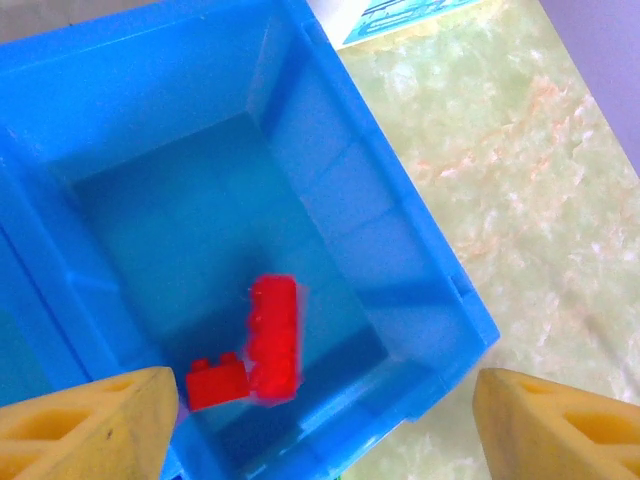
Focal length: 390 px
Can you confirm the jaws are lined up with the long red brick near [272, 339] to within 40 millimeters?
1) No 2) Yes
1) No
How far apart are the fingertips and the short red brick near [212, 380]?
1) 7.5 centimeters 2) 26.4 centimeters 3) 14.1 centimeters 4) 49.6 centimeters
3) 14.1 centimeters
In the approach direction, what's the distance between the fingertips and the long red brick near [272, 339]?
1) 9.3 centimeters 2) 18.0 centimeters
1) 9.3 centimeters
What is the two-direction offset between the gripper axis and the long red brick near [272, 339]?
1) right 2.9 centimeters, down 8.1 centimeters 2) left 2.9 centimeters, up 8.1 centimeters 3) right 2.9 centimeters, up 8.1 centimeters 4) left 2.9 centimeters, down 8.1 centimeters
4) left 2.9 centimeters, down 8.1 centimeters
